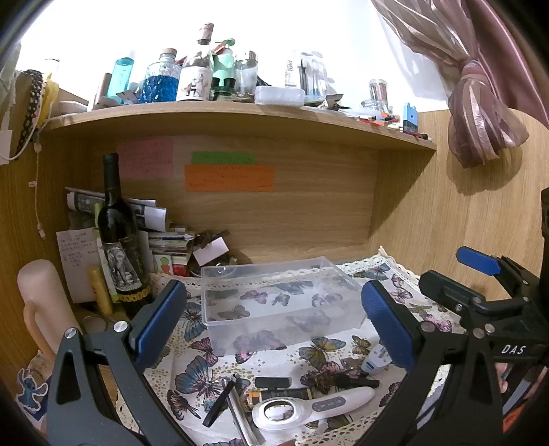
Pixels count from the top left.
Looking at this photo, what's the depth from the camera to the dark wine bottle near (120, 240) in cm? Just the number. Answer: 25.6
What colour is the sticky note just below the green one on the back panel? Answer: The note below the green one is orange.
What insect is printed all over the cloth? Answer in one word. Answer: Butterflies
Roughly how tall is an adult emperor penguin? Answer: A little over one metre
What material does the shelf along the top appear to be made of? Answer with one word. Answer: Wood
